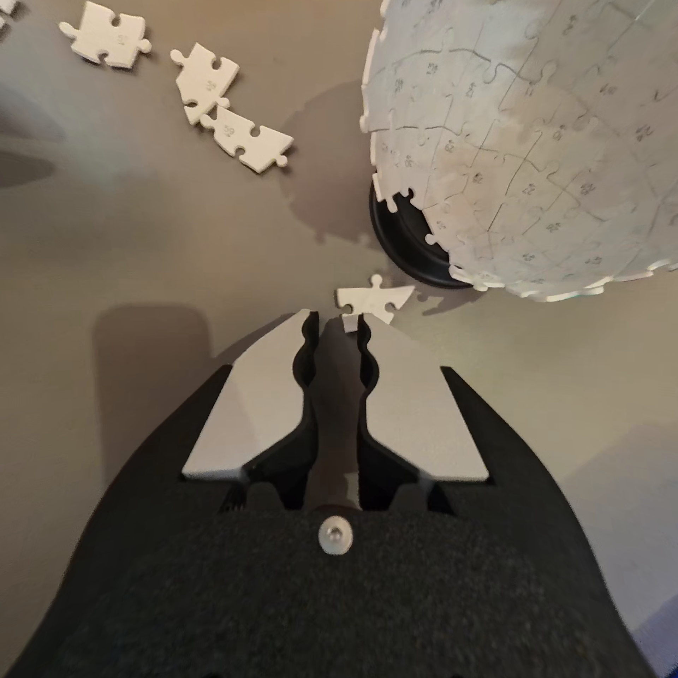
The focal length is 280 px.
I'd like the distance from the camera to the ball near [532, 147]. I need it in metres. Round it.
Close to 0.14 metres.
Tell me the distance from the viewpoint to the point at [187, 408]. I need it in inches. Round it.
That's 3 inches.
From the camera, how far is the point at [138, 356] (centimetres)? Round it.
Approximately 14 centimetres.
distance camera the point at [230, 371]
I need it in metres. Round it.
About 0.09 metres from the camera.
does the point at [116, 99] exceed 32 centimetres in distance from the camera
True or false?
false
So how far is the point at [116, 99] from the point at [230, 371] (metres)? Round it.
Roughly 0.16 metres in a straight line.
